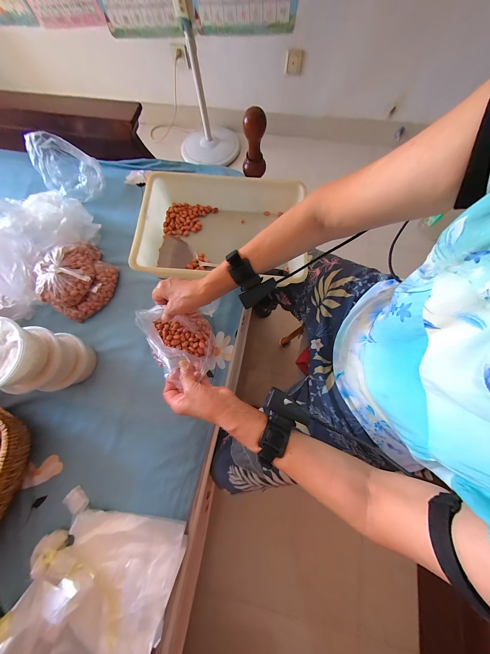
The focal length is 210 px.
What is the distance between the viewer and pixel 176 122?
54.32 inches

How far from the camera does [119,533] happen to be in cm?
37.4

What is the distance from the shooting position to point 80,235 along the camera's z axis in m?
0.54

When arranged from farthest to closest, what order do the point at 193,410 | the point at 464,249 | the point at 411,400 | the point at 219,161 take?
the point at 219,161
the point at 193,410
the point at 411,400
the point at 464,249

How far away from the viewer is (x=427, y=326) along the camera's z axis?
221 mm

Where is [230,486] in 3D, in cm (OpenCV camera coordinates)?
(-3.0, 31.9, 41.7)

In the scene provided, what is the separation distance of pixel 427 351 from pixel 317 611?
1593 millimetres

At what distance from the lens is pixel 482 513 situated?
158 mm

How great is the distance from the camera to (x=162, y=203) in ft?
1.77

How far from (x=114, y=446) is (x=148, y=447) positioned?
71 millimetres

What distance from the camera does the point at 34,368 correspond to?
0.35 meters

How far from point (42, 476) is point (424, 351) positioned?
68.4cm

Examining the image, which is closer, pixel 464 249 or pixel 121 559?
pixel 464 249

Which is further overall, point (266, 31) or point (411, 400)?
point (266, 31)

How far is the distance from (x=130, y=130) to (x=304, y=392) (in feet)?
2.59

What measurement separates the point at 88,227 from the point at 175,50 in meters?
1.32

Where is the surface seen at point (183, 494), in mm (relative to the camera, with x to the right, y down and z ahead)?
(-118, 322, 400)

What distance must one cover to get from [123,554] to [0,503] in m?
0.23

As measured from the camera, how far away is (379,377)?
28.7 centimetres

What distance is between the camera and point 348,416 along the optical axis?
386 millimetres

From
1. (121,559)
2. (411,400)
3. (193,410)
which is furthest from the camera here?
(121,559)

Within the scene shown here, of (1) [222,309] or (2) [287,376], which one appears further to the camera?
(2) [287,376]

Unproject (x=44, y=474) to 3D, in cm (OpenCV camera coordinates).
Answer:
(-39.7, 29.3, 41.3)
